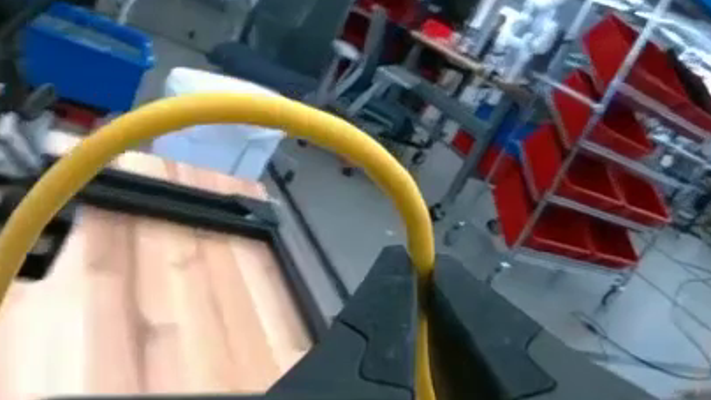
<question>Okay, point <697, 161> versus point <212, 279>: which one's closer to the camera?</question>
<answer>point <212, 279></answer>
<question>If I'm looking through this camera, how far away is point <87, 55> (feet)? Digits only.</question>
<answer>5.8</answer>
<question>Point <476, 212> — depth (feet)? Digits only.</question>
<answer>11.7</answer>
